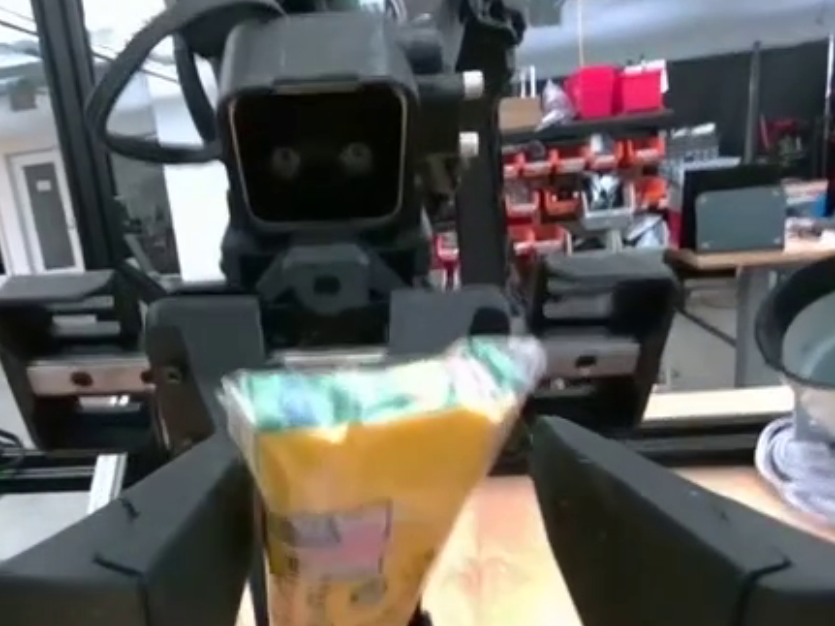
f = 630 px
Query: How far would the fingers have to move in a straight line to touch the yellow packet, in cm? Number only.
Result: 3
